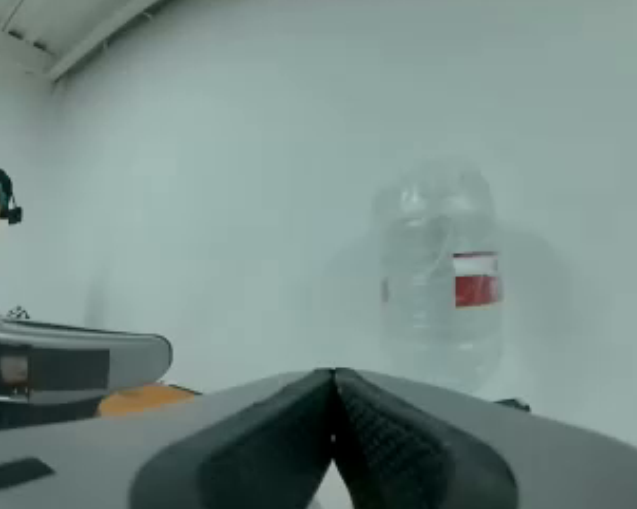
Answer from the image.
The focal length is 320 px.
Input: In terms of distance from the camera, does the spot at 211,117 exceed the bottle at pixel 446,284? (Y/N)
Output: Y
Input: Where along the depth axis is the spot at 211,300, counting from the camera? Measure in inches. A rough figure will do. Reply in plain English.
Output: Estimated at 45 inches.
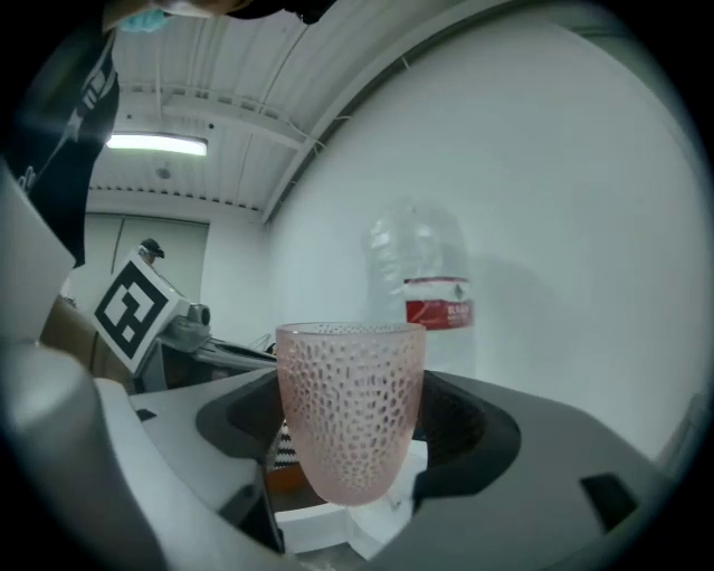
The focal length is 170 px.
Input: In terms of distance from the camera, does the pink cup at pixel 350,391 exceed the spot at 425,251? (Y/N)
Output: N
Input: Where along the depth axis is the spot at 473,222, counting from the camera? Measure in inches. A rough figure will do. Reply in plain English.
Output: Estimated at 18 inches.
